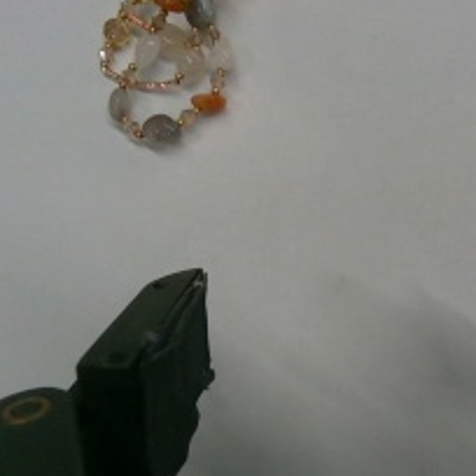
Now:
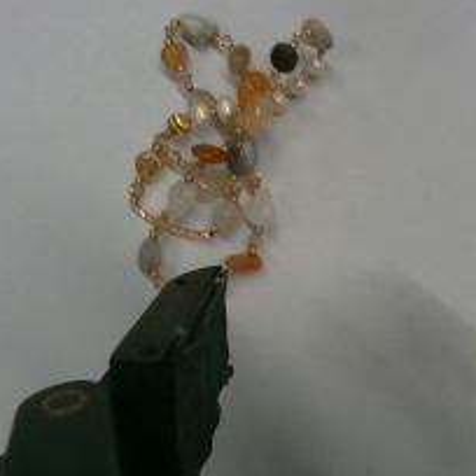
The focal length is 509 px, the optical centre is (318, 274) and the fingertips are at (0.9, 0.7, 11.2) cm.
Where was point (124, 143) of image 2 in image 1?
[93, 7]
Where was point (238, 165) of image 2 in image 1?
[198, 18]
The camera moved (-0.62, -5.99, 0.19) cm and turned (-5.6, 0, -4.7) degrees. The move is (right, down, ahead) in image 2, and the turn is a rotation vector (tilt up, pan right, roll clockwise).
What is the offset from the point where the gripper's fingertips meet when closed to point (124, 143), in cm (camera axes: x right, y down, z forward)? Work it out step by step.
Same point in image 1: (93, 7)
Lens distortion: small
With the camera's turn undone = (93, 7) rotated by (5.6, 0, 4.7) degrees = (105, -79)
Shift in y = -79 − 143 = -222 px
Pixels from centre = -79 − 274 = -353 px
Depth = (focal length × move down − pixels from centre × move ahead) / shift = (509 × (-5.99) − (-353) × 0.19) / (-222) = (-3048.91 − (-67.07)) / (-222) = -2981.84 / (-222) = 13.4 cm
Right of the camera = (x − centre x) × depth / focal length = (124 − 318) × 13.4 / 509 = -5.1 cm
Down from the camera = (y − centre y) × depth / focal length = (143 − 274) × 13.4 / 509 = -3.4 cm
From the fingertips = (right, down, depth) − fingertips = (-5.1, -3.4, 13.4) − (0.9, 0.7, 11.2) = (-6.0, -4.1, 2.2) cm
Is that point where the fingertips would close? no
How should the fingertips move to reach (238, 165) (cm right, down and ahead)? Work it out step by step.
Same point in image 1: (198, 18)
Lens distortion: small
With the camera's turn undone = (198, 18) rotated by (5.6, 0, 4.7) degrees = (216, -57)
Shift in y = -57 − 165 = -222 px
Pixels from centre = -57 − 274 = -331 px
Depth = (focal length × move down − pixels from centre × move ahead) / shift = (509 × (-5.99) − (-331) × 0.19) / (-222) = (-3048.91 − (-62.89)) / (-222) = -2986.02 / (-222) = 13.5 cm
Right of the camera = (x − centre x) × depth / focal length = (238 − 318) × 13.5 / 509 = -2.1 cm
Down from the camera = (y − centre y) × depth / focal length = (165 − 274) × 13.5 / 509 = -2.9 cm
From the fingertips = (right, down, depth) − fingertips = (-2.1, -2.9, 13.5) − (0.9, 0.7, 11.2) = (-3.0, -3.6, 2.3) cm
Is that point where the fingertips would close? no
